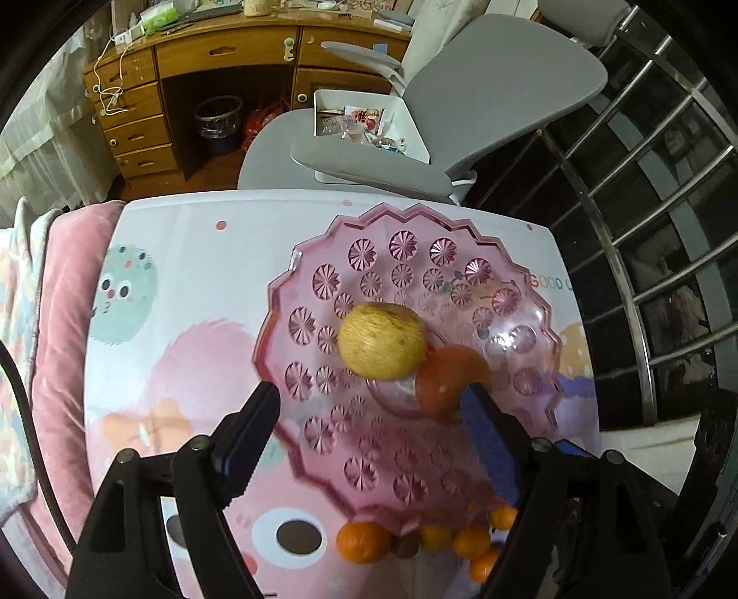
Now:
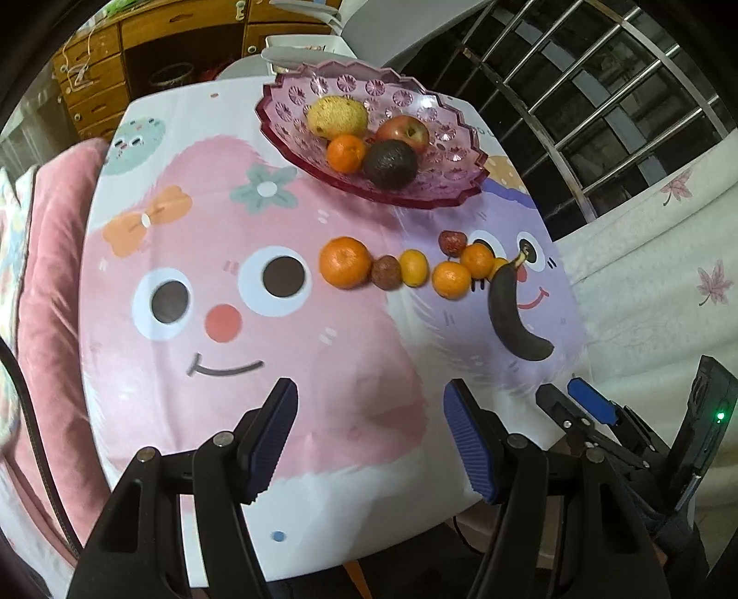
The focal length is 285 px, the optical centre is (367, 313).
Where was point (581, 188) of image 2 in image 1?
[648, 358]
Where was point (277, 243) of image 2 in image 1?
[293, 504]
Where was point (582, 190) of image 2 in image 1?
[649, 360]
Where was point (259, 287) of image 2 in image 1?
[273, 543]
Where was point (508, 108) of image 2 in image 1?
[588, 228]
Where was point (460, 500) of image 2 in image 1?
out of view
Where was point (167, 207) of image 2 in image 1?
[164, 428]
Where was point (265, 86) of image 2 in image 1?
[272, 290]
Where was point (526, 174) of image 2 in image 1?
[592, 323]
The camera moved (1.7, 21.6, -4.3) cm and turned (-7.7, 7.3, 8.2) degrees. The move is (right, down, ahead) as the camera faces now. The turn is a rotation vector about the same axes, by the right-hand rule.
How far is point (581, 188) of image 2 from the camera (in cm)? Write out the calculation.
In image 1: (648, 358)
Lens distortion: too large to triangulate
Estimated depth ≈ 41.2 cm
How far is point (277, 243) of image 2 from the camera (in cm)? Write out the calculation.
In image 1: (293, 504)
Lens distortion: too large to triangulate
Estimated depth ≈ 25.8 cm
